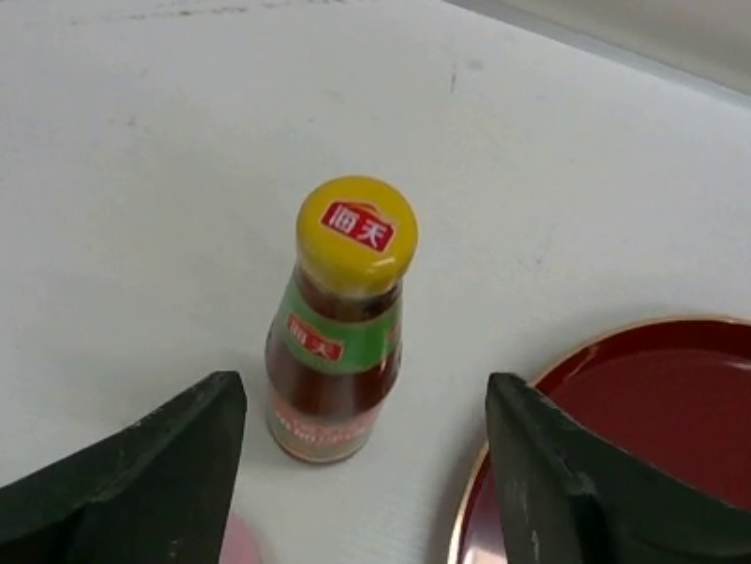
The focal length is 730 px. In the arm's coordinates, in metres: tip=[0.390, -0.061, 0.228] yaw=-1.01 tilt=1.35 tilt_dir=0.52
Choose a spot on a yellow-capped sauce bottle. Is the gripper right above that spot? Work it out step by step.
Yellow-capped sauce bottle: at (334, 334)
Spot straight below the gripper: (298, 547)
Offset right in the picture ≈ -0.001 m
Offset up in the picture ≈ 0.040 m
Picture right, in the arm's axes = (cos(yaw), sin(yaw)) = (cos(-1.01), sin(-1.01)) = (0.532, -0.847)
Picture up, in the arm's axes = (-sin(yaw), cos(yaw)) = (0.847, 0.532)
Move = offset right · picture right + offset up · picture up = -0.001 · (0.532, -0.847) + 0.040 · (0.847, 0.532) = (0.033, 0.022) m
New position = tip + move = (0.390, -0.061) + (0.033, 0.022) = (0.423, -0.039) m
Length of the move = √(0.033² + 0.022²) = 0.040 m
Lined up (within 0.02 m)? 0.040 ≥ 0.02, so no
